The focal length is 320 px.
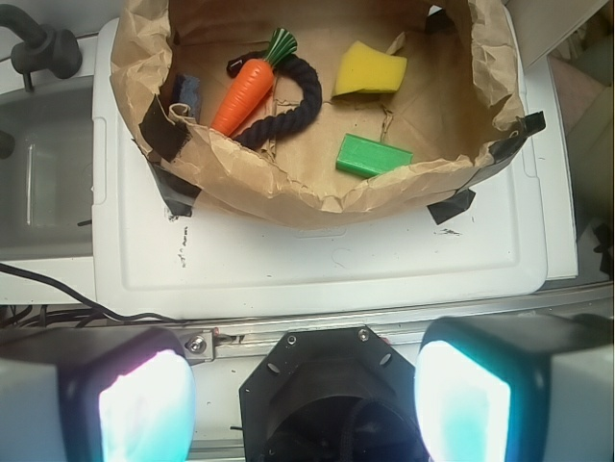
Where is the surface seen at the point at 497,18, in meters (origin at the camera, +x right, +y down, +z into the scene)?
(0.133, -0.140, 0.187)

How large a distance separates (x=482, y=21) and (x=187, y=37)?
0.245m

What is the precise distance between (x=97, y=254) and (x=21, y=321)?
114mm

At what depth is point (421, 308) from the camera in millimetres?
281

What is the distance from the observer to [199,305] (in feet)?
0.925

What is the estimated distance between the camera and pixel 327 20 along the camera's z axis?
11.34 inches

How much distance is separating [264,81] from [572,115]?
0.309 meters

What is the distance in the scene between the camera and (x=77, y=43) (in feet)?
1.010

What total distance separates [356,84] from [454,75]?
96mm

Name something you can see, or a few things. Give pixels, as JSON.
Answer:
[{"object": "black cable", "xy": [55, 282]}]

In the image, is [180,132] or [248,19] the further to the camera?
[248,19]

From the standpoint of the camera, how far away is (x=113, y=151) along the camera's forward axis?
29.0 centimetres

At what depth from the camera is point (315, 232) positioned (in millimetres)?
286

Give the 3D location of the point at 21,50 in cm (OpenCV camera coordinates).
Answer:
(-26.2, -17.9, 27.1)

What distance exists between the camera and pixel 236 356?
28.0cm

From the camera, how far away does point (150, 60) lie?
0.607 ft

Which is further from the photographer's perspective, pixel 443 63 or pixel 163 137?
pixel 443 63
